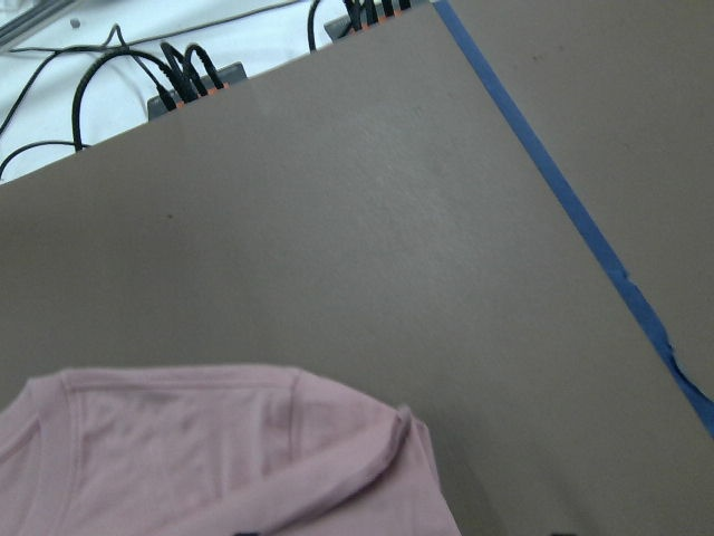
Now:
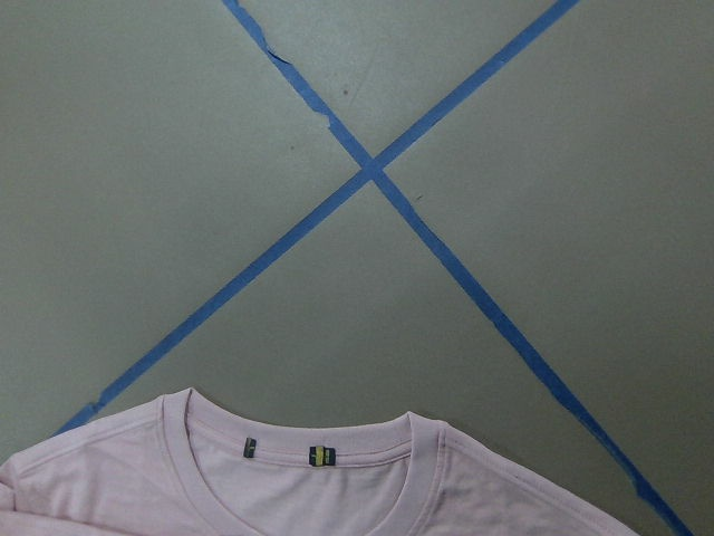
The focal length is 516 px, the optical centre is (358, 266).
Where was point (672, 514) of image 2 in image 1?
out of view
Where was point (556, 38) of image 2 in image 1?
out of view
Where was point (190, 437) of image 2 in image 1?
out of view
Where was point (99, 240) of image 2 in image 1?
out of view
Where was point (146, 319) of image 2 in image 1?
out of view
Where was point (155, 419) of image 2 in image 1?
out of view
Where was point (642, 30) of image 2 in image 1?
out of view
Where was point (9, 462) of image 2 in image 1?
out of view
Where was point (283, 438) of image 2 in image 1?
out of view
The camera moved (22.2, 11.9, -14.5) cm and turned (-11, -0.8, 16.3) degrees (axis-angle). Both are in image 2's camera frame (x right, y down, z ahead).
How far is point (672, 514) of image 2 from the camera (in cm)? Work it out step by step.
Same point in image 1: out of view, so can't triangulate
Depth ≈ 28.8 cm
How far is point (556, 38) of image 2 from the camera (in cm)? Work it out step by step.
Same point in image 1: out of view, so can't triangulate
Depth ≈ 34.2 cm
